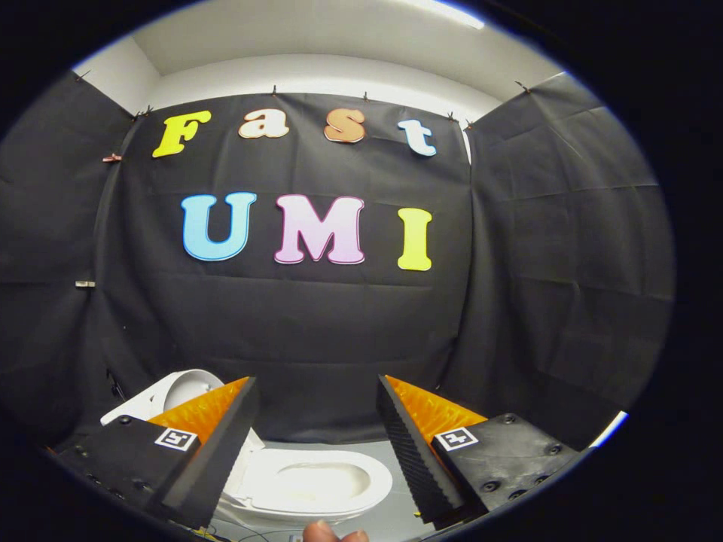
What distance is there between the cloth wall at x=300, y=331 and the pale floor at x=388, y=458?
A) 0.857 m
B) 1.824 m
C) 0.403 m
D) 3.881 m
A)

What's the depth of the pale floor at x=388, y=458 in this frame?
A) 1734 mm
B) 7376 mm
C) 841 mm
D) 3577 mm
C)

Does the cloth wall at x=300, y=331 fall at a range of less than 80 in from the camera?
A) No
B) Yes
B)

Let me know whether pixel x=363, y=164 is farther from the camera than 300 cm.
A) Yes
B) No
B)

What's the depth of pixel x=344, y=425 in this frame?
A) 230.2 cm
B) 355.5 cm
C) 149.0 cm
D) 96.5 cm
D)

